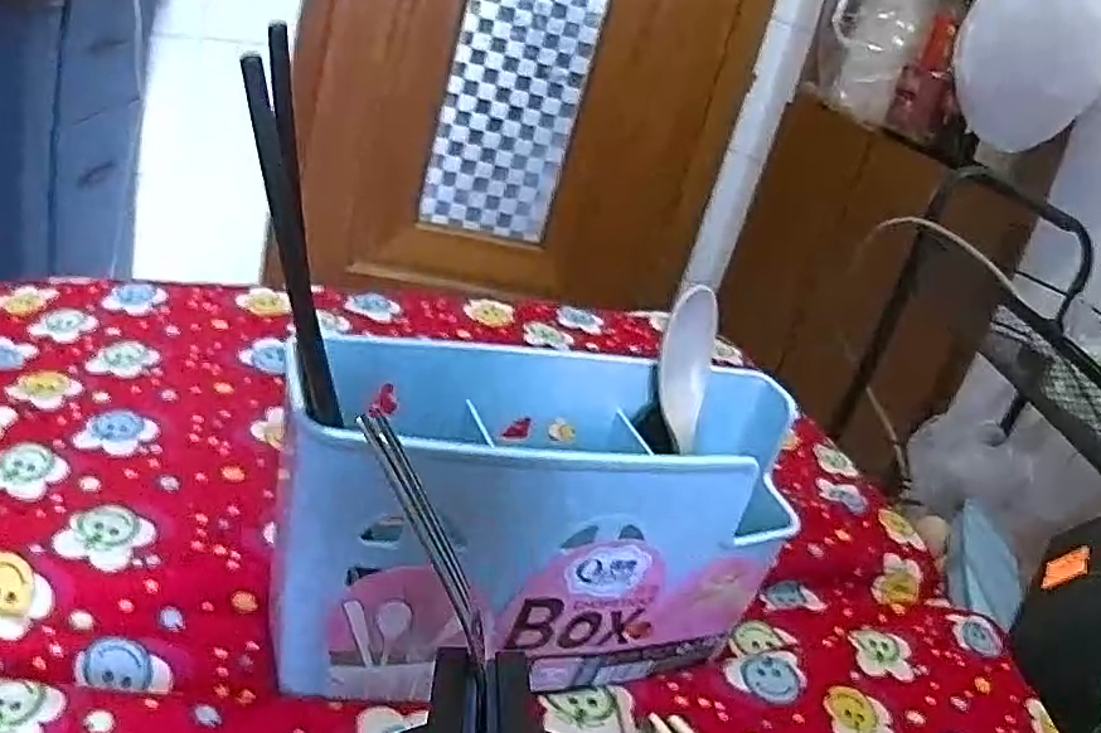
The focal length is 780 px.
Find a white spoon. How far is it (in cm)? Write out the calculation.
Location: (690, 331)
Edges: (669, 435), (701, 284)
Span in pixels = √((701 - 669)² + (435 - 284)²) = 154 px
Actual span ≈ 5.8 cm
Depth = focal length · actual span / span in pixels = 780 · 5.8 / 154 = 29.4 cm
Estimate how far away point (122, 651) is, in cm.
26.1
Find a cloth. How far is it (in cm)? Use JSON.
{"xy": [25, 695], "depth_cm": 21.9}
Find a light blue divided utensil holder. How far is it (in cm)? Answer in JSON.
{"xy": [614, 559], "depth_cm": 24.9}
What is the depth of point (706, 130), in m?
1.40
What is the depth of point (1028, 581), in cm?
52.5
